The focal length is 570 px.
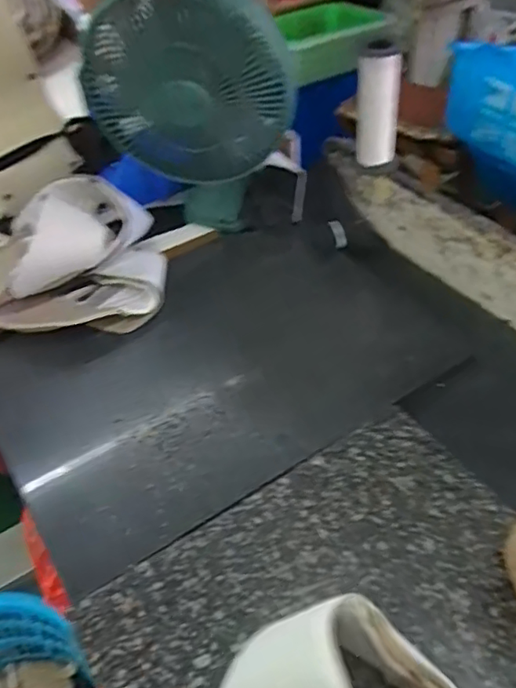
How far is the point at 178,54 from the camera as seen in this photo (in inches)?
23.82

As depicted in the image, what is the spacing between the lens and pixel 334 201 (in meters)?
0.788

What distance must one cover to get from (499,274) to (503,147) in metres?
0.568

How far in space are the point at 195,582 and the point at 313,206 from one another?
525 mm

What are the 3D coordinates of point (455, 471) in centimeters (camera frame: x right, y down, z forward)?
(17.8, 11.6, 50.1)

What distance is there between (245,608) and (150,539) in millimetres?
105

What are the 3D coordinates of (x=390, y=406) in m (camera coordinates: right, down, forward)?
(0.132, 0.063, 0.561)

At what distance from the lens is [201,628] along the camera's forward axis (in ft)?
1.387

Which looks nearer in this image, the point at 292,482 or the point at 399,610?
the point at 399,610

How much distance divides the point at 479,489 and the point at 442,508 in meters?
0.039

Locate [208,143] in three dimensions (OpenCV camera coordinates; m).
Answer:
(-0.058, -0.242, 0.716)

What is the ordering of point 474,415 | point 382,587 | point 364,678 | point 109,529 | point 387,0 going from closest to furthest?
point 364,678 < point 382,587 < point 109,529 < point 474,415 < point 387,0

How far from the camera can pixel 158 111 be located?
27.56 inches

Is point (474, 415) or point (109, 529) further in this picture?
point (474, 415)

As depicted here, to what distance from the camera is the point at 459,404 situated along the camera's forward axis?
1.891 feet

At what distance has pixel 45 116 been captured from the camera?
0.832m

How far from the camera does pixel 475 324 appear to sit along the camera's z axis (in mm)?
646

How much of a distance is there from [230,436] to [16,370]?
12.16 inches

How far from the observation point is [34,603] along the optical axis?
897 mm

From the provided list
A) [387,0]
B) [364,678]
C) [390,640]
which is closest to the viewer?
[390,640]

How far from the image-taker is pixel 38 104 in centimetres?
82.0

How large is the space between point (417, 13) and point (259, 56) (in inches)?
56.76

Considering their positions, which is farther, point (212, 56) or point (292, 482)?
point (212, 56)
